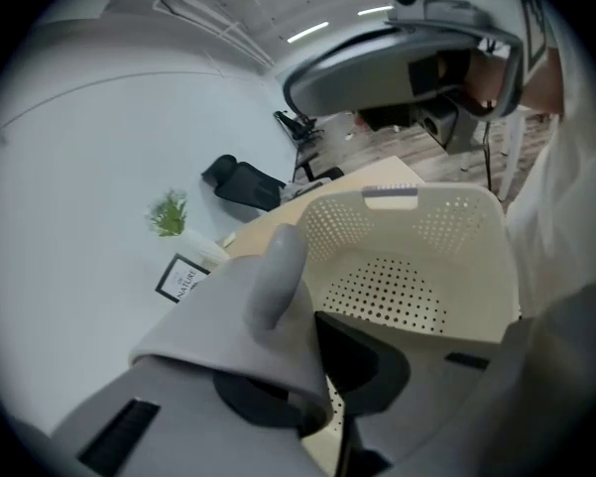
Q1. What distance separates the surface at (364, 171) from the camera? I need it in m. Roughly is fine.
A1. Depth: 0.47 m.

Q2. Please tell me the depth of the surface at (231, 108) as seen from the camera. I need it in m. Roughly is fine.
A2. Looks like 1.43 m.

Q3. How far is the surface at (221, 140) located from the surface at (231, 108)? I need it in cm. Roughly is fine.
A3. About 75 cm.

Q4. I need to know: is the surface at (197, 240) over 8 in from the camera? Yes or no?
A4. yes

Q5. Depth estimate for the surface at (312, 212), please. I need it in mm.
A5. It's 232 mm away.

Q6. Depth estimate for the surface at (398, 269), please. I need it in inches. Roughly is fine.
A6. It's about 9 in away.

